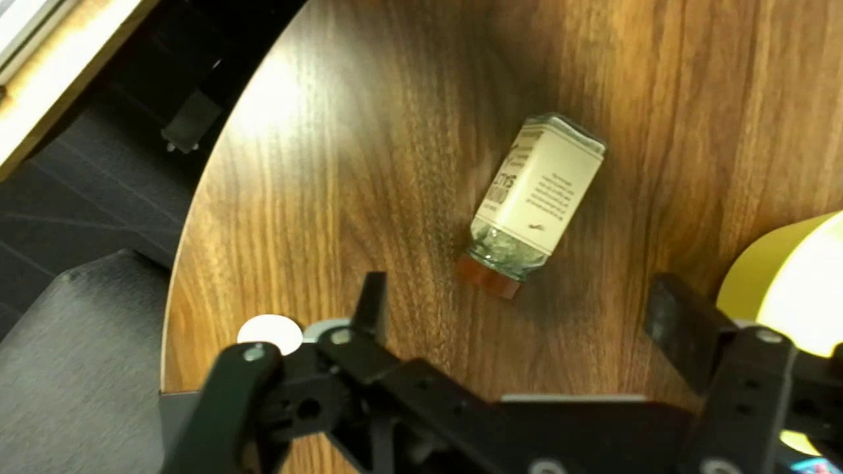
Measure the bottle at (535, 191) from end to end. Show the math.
Real size ≈ 10.6 cm
Endpoints: (483, 287), (573, 123)
Size in the image = √((573 - 483)² + (287 - 123)²) = 187 px
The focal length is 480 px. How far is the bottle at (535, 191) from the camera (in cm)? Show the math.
Depth = focal length · real size / size in the image = 480 · 10.6 / 187 = 27.2 cm
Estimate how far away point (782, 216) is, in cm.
36.1
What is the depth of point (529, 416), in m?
0.09
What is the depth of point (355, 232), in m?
0.30
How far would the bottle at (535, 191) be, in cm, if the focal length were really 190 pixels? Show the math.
Depth = focal length · real size / size in the image = 190 · 10.6 / 187 = 10.8 cm
